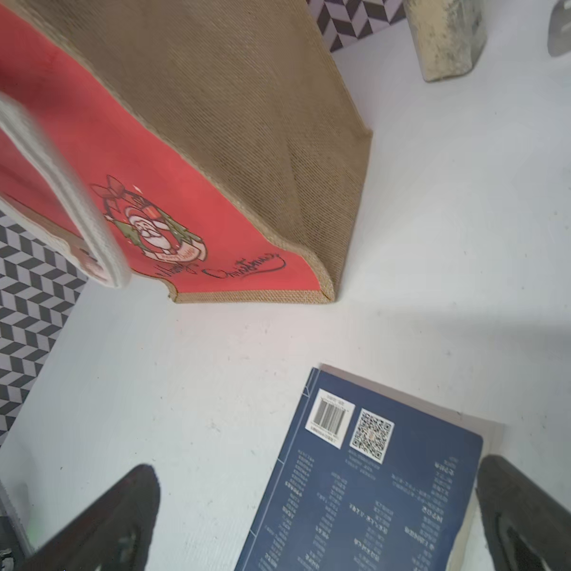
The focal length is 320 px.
Is the navy book found to the left or right of the canvas bag at pixel <161, 132> in this wrist-cam image?
Answer: Right
Direction in the image for moving the navy book to the canvas bag at pixel <161, 132>? Answer up or down.
Answer: Up
